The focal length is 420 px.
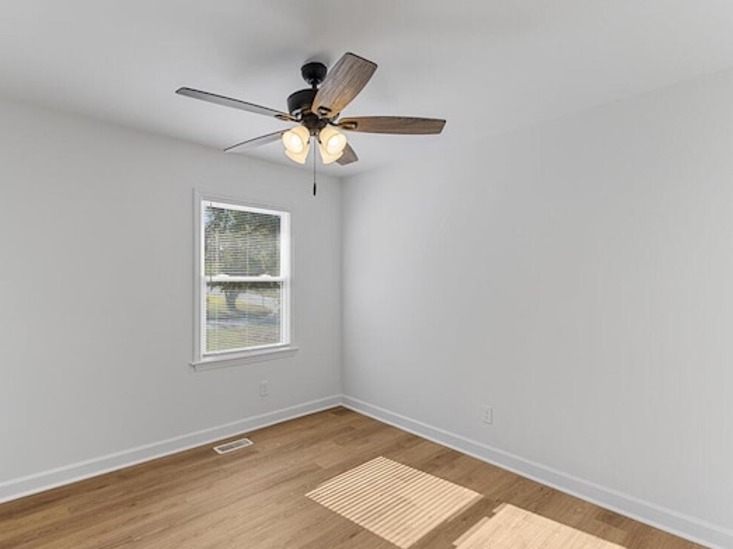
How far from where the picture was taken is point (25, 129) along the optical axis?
2.56 meters

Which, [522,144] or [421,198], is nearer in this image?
[522,144]

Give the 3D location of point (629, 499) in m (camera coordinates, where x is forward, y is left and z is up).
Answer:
(2.60, -1.54, -1.33)

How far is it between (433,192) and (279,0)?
2.21m

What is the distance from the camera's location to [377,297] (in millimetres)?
4176

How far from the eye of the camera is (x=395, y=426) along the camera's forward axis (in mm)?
3940

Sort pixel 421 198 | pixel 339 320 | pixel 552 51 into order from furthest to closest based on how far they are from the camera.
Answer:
pixel 339 320, pixel 421 198, pixel 552 51

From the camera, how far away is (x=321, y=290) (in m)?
4.36

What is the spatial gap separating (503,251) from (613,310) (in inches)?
32.1

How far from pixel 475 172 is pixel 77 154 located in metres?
2.89

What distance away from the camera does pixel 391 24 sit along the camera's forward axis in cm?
191

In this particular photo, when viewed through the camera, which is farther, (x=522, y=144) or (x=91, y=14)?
(x=522, y=144)

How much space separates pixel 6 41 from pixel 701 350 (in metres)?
3.83

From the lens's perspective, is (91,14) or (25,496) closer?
(91,14)

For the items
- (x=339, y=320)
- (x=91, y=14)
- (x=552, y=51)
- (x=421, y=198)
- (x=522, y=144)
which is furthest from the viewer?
(x=339, y=320)

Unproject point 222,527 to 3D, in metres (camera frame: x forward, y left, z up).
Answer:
(2.34, 0.82, -1.43)

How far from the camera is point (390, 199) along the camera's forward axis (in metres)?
4.05

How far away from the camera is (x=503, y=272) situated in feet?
10.6

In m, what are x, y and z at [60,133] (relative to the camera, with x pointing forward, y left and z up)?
(2.70, 2.04, 0.94)

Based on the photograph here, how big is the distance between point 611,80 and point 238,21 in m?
1.99

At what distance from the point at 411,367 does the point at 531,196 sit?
1763 mm

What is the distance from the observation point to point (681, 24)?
1.94 m

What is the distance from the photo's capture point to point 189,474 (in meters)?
2.92
